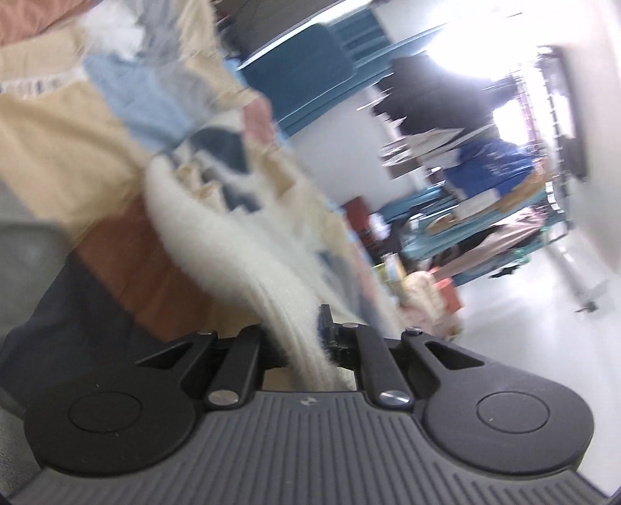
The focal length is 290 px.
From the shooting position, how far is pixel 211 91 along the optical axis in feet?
1.963

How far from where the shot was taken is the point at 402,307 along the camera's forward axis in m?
2.014

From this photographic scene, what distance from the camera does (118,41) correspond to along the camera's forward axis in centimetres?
32.7

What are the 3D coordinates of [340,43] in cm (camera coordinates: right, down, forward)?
(14.5, -102.5, 123.8)

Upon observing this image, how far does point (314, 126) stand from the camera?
229.5 cm

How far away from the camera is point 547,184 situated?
152.4cm

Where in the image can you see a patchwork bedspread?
(54, 155)

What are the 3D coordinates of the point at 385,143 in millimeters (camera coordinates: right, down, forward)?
(625, -849, 2328)

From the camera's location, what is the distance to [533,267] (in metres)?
2.061

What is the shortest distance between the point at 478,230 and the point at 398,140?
1015mm

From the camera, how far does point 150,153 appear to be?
364mm

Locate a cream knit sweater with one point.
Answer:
(232, 248)

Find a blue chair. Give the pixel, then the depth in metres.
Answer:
(303,78), 1.330 metres

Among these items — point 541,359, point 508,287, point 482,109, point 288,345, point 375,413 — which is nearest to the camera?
point 375,413

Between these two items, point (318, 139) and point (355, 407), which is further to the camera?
point (318, 139)

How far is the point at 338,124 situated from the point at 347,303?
1882 millimetres

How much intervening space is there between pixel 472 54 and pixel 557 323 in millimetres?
2131

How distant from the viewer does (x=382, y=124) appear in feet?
7.324

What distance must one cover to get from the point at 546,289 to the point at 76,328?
2.746 metres

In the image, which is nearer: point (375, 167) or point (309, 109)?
point (309, 109)
